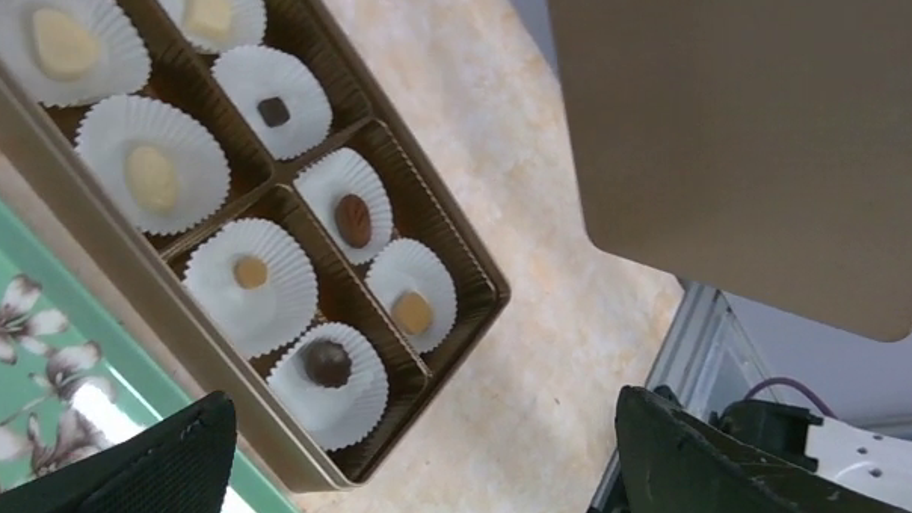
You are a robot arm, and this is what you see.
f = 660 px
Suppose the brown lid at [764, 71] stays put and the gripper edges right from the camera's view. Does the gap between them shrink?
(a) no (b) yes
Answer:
b
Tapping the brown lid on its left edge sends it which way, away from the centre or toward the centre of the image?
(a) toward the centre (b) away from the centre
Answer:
b
